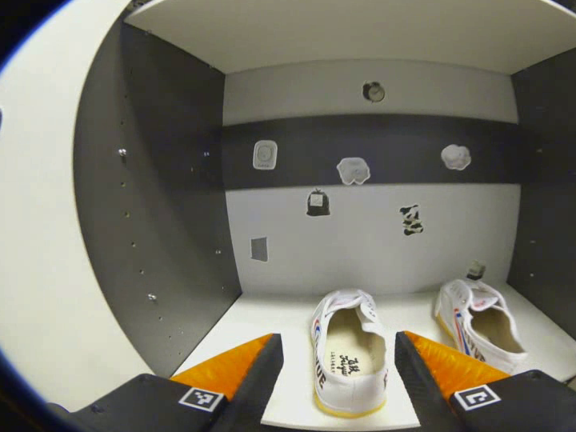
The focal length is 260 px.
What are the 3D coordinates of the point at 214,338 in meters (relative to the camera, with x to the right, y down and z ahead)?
(-0.110, 0.191, 0.311)

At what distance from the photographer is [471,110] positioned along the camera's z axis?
29.2 cm

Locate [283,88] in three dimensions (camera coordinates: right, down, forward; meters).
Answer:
(-0.015, -0.222, 0.351)

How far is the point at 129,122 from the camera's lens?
0.195 m

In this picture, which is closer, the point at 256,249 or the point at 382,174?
the point at 382,174

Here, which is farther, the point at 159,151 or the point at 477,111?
the point at 477,111

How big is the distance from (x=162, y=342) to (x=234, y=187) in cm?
27.5

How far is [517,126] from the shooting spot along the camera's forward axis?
27.3 centimetres

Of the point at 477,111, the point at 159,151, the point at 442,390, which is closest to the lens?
the point at 442,390

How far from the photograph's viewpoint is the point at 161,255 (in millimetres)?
253

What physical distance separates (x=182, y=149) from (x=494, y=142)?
45.8cm

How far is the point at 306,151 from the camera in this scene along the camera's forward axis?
0.365 metres

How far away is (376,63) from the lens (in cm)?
31.1

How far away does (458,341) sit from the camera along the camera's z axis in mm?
196

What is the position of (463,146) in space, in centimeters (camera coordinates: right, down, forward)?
(26.1, -12.4, 30.8)

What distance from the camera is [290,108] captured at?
0.356 meters

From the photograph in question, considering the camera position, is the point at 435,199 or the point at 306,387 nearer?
the point at 306,387

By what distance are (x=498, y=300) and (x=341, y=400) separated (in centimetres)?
21.7

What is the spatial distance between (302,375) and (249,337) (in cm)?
10.8

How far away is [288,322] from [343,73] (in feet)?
1.424

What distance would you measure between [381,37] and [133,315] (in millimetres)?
452

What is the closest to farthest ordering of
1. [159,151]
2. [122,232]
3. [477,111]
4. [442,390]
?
1. [442,390]
2. [122,232]
3. [159,151]
4. [477,111]

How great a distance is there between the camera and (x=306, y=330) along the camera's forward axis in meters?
0.326
